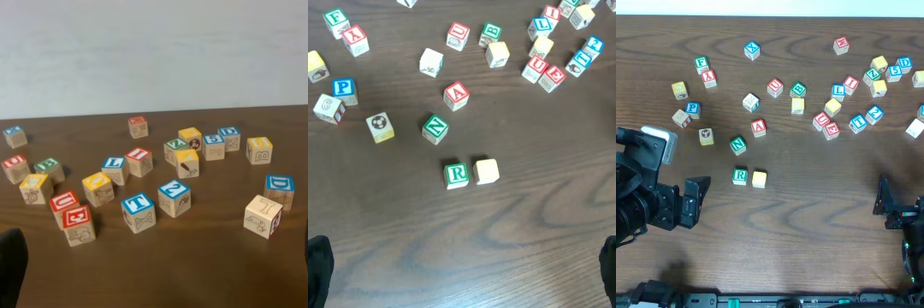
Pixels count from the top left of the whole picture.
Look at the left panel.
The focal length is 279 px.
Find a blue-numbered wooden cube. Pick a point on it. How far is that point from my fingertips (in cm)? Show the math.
Where the fingertips would meet: pixel (163, 254), depth ≈ 9.5 cm
Blue-numbered wooden cube: pixel (174, 197), depth ≈ 32.6 cm
Forward = object depth − fingertip depth = 32.6 − 9.5 = 23.1 cm
Right of the fingertips ≈ 1.2 cm
Down from the fingertips ≈ 1.7 cm
Total distance = √(forward² + right² + down²) = √(23.1² + 1.2² + 1.7²) = 23.2 cm
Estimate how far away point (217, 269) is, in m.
0.28
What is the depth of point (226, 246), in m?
0.30
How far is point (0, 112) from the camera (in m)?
0.64
